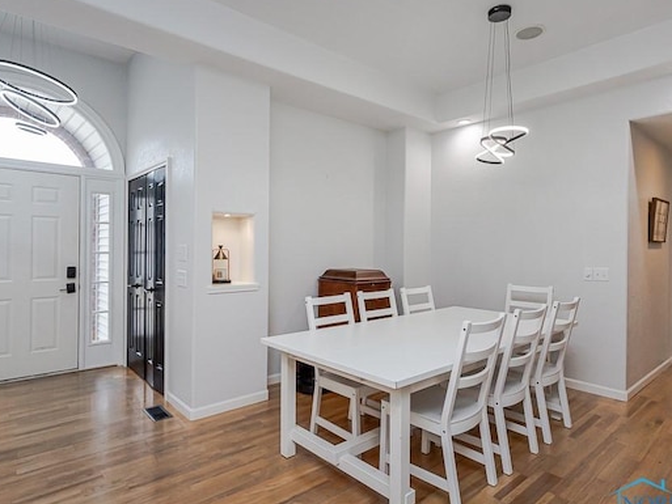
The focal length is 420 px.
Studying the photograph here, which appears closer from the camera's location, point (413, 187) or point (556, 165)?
point (556, 165)

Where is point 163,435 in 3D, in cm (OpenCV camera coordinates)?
(-122, 130, 298)

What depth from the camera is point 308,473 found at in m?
2.47

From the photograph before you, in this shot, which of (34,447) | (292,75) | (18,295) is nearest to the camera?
(34,447)

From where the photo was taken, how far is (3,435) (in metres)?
2.95

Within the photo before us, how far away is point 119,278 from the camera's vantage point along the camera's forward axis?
15.6 ft

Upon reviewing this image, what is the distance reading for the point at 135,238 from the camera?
4517 mm

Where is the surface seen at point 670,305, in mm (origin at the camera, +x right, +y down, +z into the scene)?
(3847, 621, 4862)

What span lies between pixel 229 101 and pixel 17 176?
2.39 metres

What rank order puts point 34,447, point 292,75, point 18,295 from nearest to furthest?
point 34,447
point 292,75
point 18,295

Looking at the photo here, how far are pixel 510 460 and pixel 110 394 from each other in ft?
10.9

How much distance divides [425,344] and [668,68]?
3.00 meters

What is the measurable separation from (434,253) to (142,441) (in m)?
3.58

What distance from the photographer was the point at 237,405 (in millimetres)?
3494

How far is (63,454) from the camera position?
2683 millimetres

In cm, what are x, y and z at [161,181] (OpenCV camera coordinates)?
(-157, -64, 385)

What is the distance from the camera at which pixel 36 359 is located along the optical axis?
425 cm

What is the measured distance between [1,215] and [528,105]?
520cm

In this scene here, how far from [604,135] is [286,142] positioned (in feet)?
9.61

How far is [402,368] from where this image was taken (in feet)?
6.62

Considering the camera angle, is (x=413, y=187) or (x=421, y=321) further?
(x=413, y=187)

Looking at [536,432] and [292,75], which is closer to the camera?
[536,432]

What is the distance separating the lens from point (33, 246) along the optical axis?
4.25m
